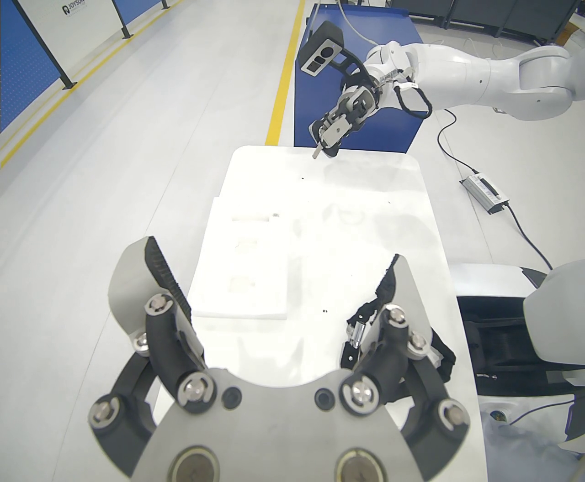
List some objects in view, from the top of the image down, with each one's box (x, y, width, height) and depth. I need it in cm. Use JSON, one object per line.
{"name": "blue partition panel", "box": [294, 4, 128, 148], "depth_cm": 69.8}
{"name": "silver power adapter", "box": [460, 173, 49, 42], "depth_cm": 132.0}
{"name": "white foam tray", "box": [189, 197, 101, 123], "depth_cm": 48.8}

